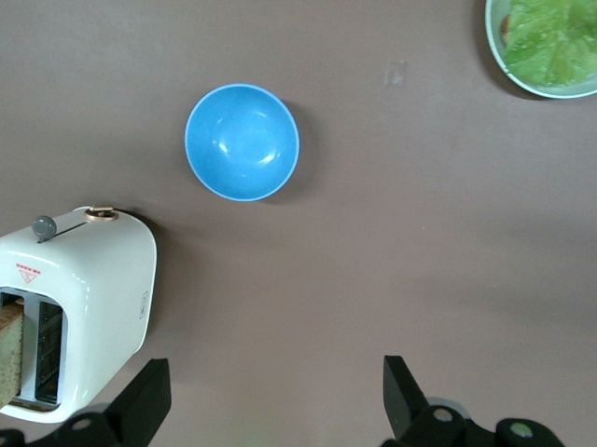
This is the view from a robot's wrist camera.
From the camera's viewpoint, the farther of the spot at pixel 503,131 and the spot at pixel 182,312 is the spot at pixel 182,312.
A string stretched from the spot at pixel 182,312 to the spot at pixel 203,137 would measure 271 millimeters.
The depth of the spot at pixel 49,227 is 369 millimeters.
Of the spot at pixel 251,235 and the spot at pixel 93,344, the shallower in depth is the spot at pixel 93,344.
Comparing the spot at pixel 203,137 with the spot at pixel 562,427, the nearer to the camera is the spot at pixel 203,137.
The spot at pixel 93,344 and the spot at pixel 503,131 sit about 547 millimeters from each other.
